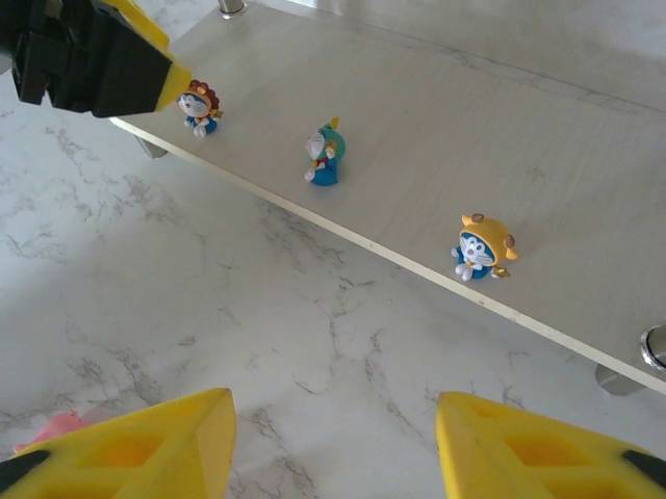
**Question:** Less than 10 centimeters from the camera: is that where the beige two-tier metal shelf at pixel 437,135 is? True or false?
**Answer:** false

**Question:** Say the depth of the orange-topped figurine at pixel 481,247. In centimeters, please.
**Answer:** 24 centimeters

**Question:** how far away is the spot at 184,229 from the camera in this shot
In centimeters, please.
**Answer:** 38 centimeters

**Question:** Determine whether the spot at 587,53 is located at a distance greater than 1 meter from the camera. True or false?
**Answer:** false

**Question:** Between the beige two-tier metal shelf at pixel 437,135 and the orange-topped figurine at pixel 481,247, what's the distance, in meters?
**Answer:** 0.13 meters

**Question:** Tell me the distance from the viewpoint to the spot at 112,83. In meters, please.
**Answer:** 0.24 meters

